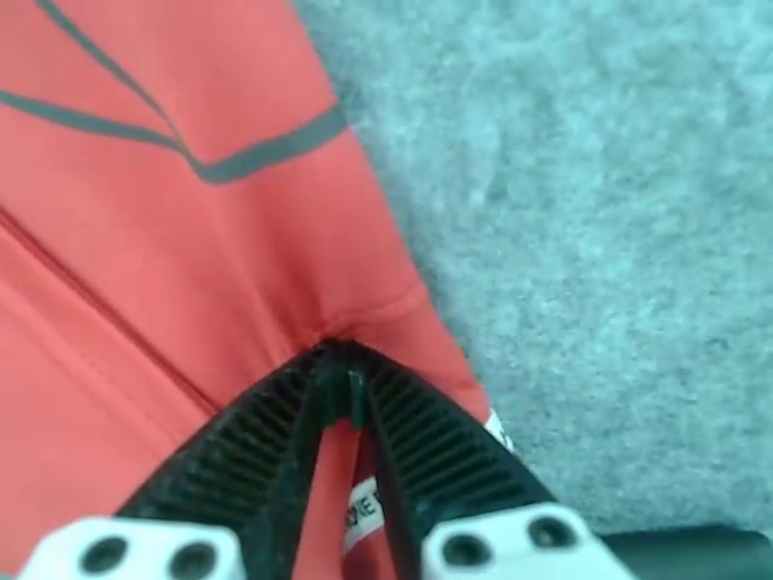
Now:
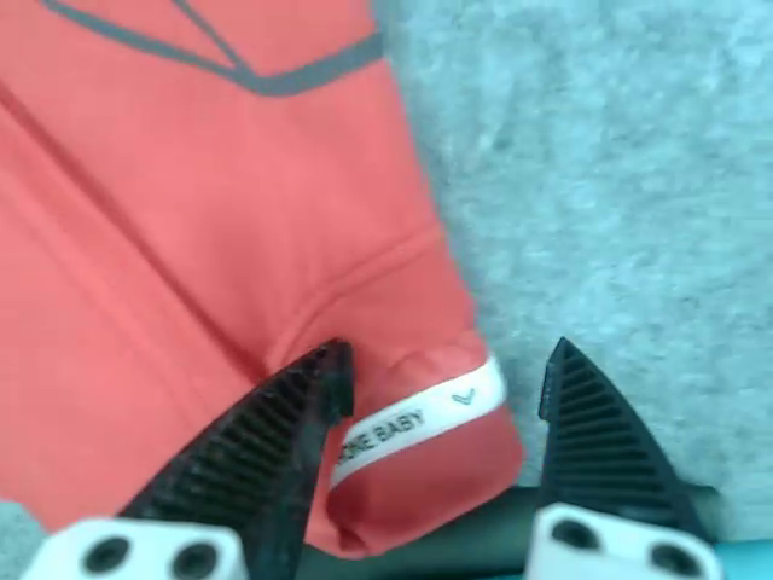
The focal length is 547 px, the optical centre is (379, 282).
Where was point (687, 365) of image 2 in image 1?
[721, 408]
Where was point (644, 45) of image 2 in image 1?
[641, 83]
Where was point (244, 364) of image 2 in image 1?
hidden
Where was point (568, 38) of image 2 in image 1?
[556, 82]
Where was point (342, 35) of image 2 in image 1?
[317, 101]
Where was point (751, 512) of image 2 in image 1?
out of view
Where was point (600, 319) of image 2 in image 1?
[621, 366]
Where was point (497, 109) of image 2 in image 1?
[487, 161]
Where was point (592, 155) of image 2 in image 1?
[595, 200]
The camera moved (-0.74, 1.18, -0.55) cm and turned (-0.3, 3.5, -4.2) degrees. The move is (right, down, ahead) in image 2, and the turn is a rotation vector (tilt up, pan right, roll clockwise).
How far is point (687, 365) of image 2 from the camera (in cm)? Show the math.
Same point in image 1: (721, 408)
Lens distortion: small
Without the rotation = (721, 408) rotated by (0.3, -3.5, 4.2) degrees = (666, 423)
Parallax in y = 423 - 365 = 58 px
Pixels from centre = 423 - 282 = 141 px
Depth = (focal length * move down - pixels from centre * move ahead) / parallax = (547 * 1.18 - 141 * (-0.55)) / 58 = (645.46 - (-77.55)) / 58 = 723.01 / 58 = 12.5 cm
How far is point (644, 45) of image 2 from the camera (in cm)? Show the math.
Same point in image 1: (641, 83)
Lens distortion: small
Without the rotation = (641, 83) rotated by (0.3, -3.5, 4.2) degrees = (615, 103)
Parallax in y = 103 - 45 = 58 px
Pixels from centre = 103 - 282 = -179 px
Depth = (focal length * move down - pixels from centre * move ahead) / parallax = (547 * 1.18 - (-179) * (-0.55)) / 58 = (645.46 - 98.45) / 58 = 547.01 / 58 = 9.4 cm
